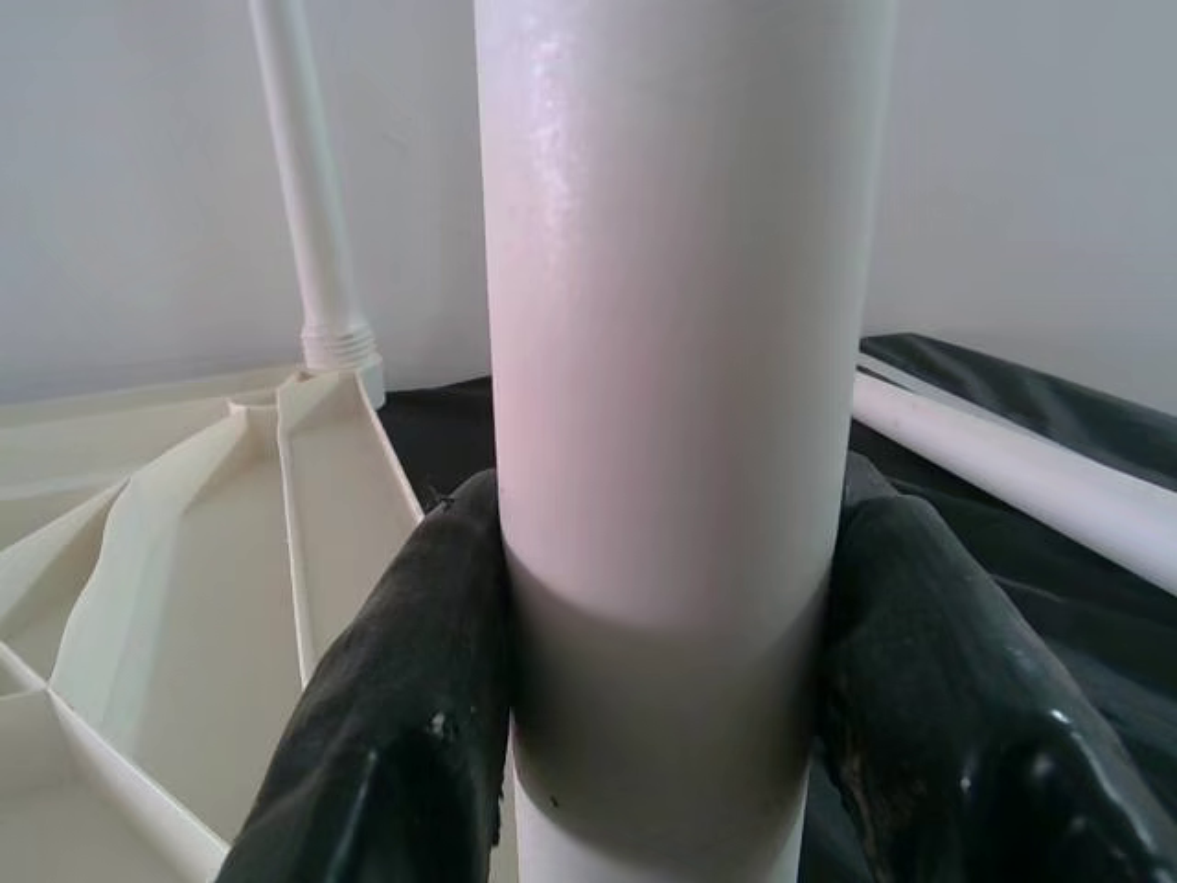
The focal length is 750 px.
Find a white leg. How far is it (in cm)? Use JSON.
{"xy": [681, 148], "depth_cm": 5.7}
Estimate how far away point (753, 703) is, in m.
0.069
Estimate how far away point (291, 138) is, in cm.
50.5
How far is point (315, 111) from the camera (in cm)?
50.7
